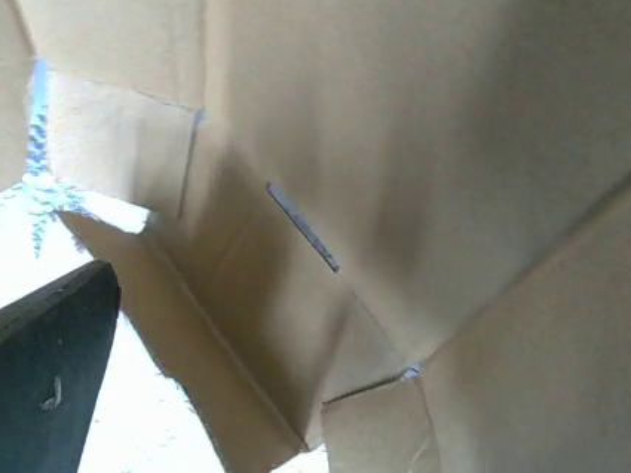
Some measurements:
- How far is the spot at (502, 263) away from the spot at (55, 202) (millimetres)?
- ~168 mm.
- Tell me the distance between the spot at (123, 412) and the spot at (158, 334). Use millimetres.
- ~75 mm.
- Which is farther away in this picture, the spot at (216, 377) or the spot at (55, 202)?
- The spot at (55, 202).
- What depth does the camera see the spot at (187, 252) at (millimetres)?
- ~168 mm.
